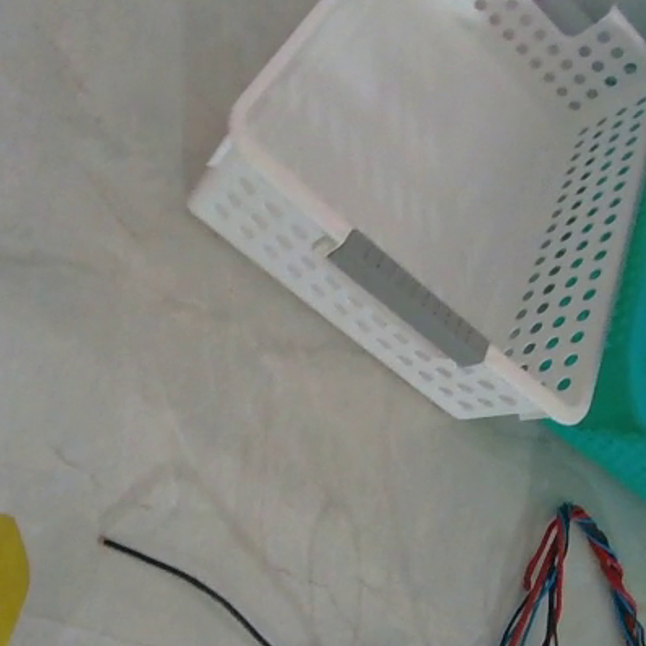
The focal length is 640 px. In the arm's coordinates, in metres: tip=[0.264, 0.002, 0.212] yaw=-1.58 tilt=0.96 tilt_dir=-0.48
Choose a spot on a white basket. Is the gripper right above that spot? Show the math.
White basket: at (429, 158)
Spot straight below the gripper: (64, 547)
Gap right in the image: about 0.183 m
Gap up in the image: about 0.231 m
Image right, in the arm's axes = (cos(yaw), sin(yaw)) = (cos(-1.58), sin(-1.58)) = (-0.009, -1.000)
Image up, in the arm's axes = (-sin(yaw), cos(yaw)) = (1.000, -0.009)
Move = gap right * image right + gap up * image up = 0.183 * (-0.009, -1.000) + 0.231 * (1.000, -0.009) = (0.229, -0.185) m
Target = tip + move = (0.264, 0.002) + (0.229, -0.185) = (0.493, -0.183) m
Distance to move = sqrt(0.229^2 + (-0.185)^2) = 0.294 m
Lined up (within 0.02 m)? 0.294 >= 0.02, so no
